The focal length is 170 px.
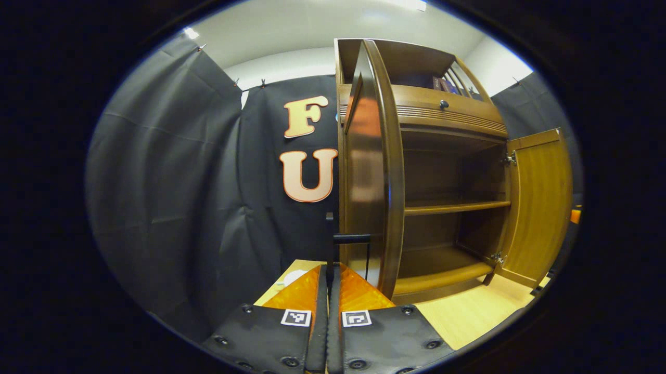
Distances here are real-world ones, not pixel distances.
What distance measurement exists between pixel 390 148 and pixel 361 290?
4.09 inches

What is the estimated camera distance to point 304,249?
0.932 metres

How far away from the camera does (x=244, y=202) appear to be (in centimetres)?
88.3

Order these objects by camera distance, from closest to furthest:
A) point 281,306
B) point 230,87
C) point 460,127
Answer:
point 281,306 < point 460,127 < point 230,87

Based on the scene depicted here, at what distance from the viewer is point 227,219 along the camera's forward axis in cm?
76.6

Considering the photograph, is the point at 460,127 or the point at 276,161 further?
the point at 276,161

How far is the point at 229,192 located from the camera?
2.645ft

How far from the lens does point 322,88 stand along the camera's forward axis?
2.884ft

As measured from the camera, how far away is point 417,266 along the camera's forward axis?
0.531 meters

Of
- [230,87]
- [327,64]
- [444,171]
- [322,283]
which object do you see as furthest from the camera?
[327,64]

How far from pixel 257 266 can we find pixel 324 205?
1.988 ft

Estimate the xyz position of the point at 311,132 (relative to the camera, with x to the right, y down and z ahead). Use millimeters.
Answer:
(-111, -359, 860)

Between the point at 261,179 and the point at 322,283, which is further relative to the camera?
the point at 261,179

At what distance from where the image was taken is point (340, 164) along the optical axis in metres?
0.373

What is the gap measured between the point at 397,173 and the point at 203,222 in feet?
2.824

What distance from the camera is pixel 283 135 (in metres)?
0.900

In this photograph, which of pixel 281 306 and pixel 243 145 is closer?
pixel 281 306

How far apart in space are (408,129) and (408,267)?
55.6 cm

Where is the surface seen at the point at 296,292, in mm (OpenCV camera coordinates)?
(-21, 71, 82)

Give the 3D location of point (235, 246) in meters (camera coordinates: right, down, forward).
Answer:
(-0.537, 0.360, 0.768)

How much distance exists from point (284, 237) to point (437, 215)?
86.2cm

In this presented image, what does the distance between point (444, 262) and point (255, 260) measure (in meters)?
0.998

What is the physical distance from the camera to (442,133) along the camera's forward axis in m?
0.342
